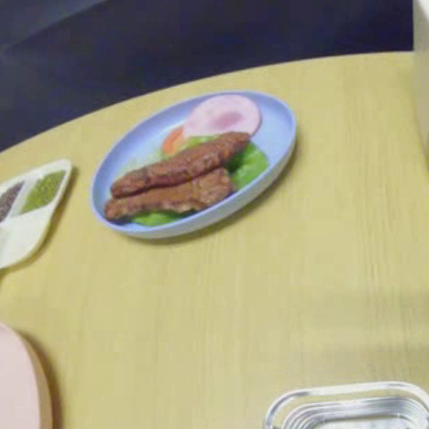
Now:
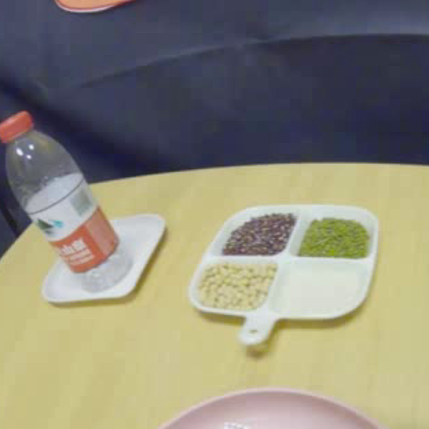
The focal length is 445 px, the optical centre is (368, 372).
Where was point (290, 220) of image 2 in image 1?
[20, 187]
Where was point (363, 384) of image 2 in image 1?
[38, 302]
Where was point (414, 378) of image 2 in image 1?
[67, 289]
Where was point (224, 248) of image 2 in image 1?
out of view
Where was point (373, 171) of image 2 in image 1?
[98, 114]
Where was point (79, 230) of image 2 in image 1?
out of view
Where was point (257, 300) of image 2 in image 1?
out of view
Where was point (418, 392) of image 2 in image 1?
[67, 299]
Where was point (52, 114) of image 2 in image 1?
out of view
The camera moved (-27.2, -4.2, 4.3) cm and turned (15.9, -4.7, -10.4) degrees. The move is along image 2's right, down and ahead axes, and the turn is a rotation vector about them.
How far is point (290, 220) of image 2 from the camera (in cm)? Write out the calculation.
Same point in image 1: (20, 187)
Lens distortion: too large to triangulate
Depth ≈ 42.0 cm
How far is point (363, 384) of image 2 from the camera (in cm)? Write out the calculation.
Same point in image 1: (38, 302)
Lens distortion: too large to triangulate
Depth ≈ 32.6 cm
